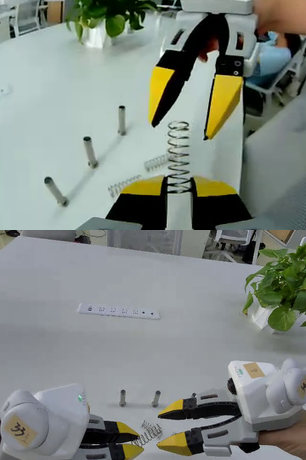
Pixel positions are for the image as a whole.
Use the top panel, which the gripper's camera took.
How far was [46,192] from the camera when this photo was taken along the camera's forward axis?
0.694ft

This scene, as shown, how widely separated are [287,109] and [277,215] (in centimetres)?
18.4

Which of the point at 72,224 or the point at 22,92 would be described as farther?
the point at 22,92

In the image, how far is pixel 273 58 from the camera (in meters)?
0.85

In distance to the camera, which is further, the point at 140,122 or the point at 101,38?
the point at 101,38

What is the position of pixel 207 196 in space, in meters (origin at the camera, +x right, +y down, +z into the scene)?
(0.028, 0.045, 0.087)

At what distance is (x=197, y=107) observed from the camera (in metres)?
0.42

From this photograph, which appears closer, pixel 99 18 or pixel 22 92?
pixel 22 92

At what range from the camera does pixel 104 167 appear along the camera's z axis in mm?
268

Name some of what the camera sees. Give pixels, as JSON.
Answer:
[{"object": "grey mesh chair", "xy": [303, 173]}]

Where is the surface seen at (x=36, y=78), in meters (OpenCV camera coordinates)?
(-0.346, -0.095, 0.440)

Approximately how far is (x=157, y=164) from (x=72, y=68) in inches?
16.17

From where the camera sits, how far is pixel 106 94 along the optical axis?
0.42m

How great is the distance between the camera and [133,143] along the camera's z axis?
0.32m

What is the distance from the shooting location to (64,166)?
0.26 m

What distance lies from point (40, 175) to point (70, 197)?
6.5 cm

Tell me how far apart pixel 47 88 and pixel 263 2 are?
0.49m

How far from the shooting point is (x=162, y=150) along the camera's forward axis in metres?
0.31
